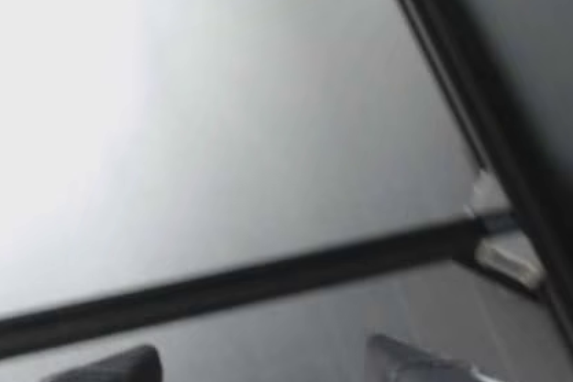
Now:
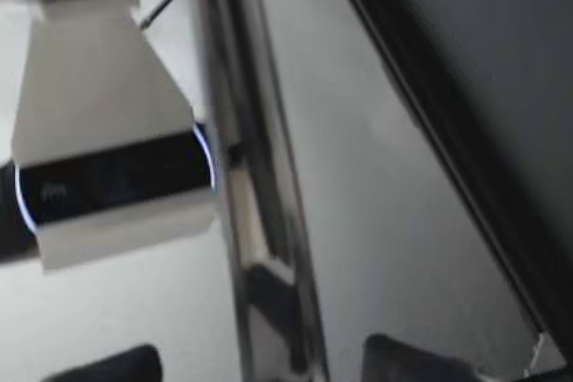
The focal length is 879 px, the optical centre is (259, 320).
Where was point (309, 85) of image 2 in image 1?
out of view
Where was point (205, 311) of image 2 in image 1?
[140, 135]
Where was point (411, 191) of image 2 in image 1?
[360, 28]
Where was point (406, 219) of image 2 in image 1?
[352, 56]
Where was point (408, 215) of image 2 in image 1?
[355, 52]
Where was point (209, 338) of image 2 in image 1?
[143, 164]
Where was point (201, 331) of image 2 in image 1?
[135, 156]
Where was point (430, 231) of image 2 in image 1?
[376, 70]
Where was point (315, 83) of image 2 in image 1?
out of view
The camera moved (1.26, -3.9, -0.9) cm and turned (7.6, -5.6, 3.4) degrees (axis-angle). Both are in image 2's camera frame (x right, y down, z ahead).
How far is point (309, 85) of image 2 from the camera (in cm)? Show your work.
Match in image 1: out of view, so can't triangulate
Estimated depth ≈ 76.1 cm
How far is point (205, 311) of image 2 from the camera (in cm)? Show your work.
Match in image 1: (140, 135)
Lens distortion: small
Corrected for the turn = (140, 135) rotated by (-7.6, 5.6, -3.4) degrees = (221, 260)
Disparity in y = 260 - 311 = -51 px
Pixels from centre = 260 - 320 = -60 px
Depth = (focal length · move down - pixels from centre · move ahead) / disparity = (879 · (-3.9) - (-60) · (-0.9)) / (-51) = (-3428.1 - 54) / (-51) = -3482.1 / (-51) = 68.3 cm
